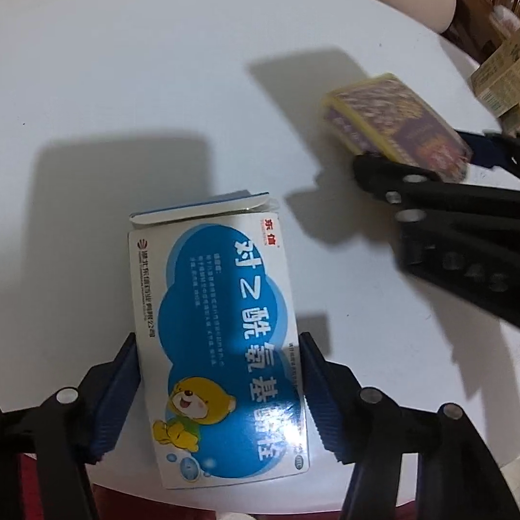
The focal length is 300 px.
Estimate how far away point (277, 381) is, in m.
0.100
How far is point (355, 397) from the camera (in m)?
0.074
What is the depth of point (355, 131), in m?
0.130
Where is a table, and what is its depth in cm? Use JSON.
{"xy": [77, 107], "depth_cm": 14.4}
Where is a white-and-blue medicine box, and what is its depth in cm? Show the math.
Location: (222, 348)
Endpoints: (138, 354), (296, 331)
Apparent size = √((296 - 138)² + (354 - 331)²) = 160 px
Actual size ≈ 5.9 cm
Distance = focal length × actual size / apparent size = 300 × 5.9 / 160 = 11.1 cm
